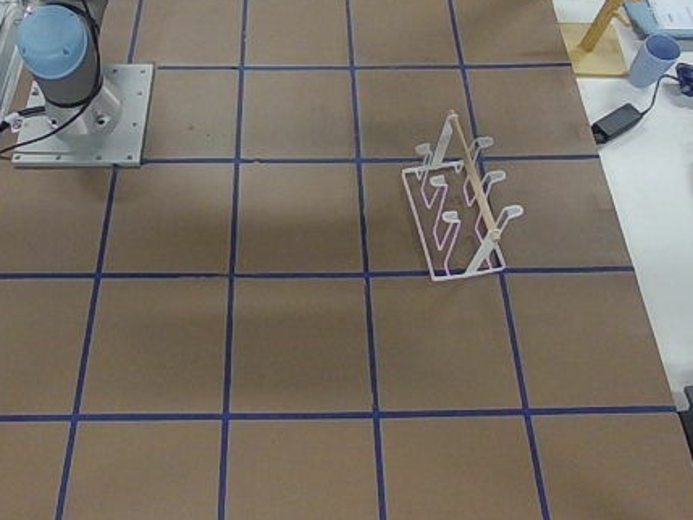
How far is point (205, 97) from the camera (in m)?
1.259
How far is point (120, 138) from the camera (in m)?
1.196
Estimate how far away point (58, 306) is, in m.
1.037
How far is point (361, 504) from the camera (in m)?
0.882
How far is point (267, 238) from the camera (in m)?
1.098
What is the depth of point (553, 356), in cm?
98.6
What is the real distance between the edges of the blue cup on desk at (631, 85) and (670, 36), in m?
0.131
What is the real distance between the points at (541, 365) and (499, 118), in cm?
50.0
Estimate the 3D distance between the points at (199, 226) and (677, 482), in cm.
86.9
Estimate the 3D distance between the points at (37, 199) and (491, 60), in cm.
98.9
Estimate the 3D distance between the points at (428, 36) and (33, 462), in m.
1.129
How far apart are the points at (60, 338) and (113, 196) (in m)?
0.281
